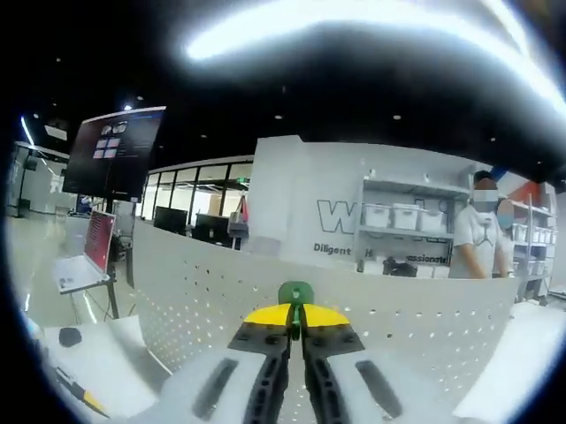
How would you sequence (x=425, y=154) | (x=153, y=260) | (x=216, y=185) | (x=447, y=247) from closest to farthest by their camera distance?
(x=153, y=260) → (x=447, y=247) → (x=425, y=154) → (x=216, y=185)

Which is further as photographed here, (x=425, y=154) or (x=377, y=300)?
(x=425, y=154)

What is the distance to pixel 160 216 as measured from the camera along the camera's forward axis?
2.273 metres

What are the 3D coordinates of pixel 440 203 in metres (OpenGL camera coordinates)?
(2.106, 0.186, -2.052)

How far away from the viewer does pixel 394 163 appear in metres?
2.352

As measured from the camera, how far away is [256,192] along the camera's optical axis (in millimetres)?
2922

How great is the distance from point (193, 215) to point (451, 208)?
5134 millimetres

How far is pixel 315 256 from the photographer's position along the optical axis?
260.5 cm

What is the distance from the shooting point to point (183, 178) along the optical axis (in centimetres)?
432.8

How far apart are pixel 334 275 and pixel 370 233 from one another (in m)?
2.290

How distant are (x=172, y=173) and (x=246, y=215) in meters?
3.305

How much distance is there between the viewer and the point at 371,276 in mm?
162

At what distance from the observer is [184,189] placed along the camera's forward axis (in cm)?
428.0

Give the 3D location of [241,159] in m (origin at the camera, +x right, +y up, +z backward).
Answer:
(-1.059, 1.191, -3.667)

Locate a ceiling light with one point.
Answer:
(354, 11)

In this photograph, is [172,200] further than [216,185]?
Yes

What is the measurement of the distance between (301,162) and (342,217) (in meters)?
1.055

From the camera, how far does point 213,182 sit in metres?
4.031
